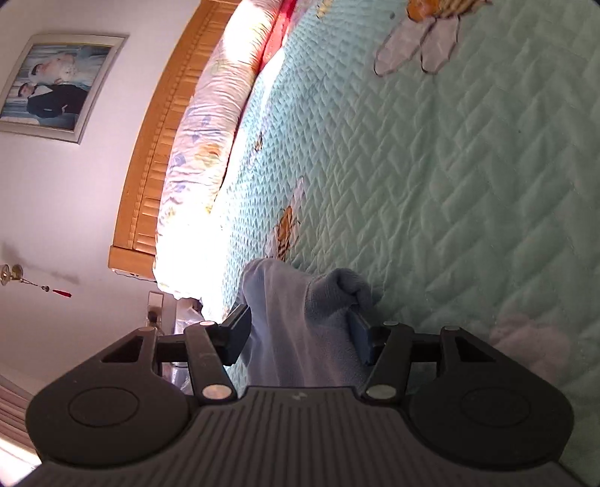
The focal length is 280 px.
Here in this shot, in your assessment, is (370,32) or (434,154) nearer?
(434,154)

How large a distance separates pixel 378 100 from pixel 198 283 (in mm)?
988

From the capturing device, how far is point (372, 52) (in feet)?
0.732

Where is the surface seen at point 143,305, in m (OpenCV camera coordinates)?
(-0.906, 0.338, 1.387)

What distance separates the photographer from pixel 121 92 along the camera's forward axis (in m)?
1.182

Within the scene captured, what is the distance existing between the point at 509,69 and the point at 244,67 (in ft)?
3.439

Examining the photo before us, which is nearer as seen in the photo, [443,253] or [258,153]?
[443,253]

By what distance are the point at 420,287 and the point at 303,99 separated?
1.230 feet

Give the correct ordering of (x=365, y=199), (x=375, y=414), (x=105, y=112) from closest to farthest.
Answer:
(x=375, y=414)
(x=365, y=199)
(x=105, y=112)

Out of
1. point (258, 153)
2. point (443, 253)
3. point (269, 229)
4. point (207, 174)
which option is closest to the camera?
point (443, 253)

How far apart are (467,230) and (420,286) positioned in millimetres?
39

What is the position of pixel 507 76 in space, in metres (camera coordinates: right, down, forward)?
(0.103, -0.085, 0.092)

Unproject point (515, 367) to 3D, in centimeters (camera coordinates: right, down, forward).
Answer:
(6.0, 3.4, 5.6)

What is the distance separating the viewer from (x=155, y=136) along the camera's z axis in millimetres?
1186

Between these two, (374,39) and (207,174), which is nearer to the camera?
(374,39)

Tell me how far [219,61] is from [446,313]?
1.137 meters

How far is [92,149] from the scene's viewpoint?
1.177 metres

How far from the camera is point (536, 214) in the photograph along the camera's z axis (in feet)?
0.266

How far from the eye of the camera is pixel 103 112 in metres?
1.163

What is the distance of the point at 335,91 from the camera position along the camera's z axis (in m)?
0.289

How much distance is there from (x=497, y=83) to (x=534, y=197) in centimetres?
6.7

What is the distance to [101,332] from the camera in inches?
51.46

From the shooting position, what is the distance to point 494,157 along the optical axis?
10.3cm
